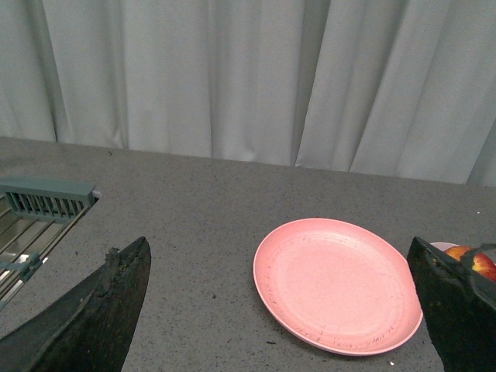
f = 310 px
Say the move that gets the fingers lined up with the plate at (339, 284). Reply in plain English.
It needs 120 mm right and 268 mm down.
How far is it, along the gripper's heading, from the fingertips to the plate at (339, 284)? Reply in plain English.
About 233 mm along the axis.
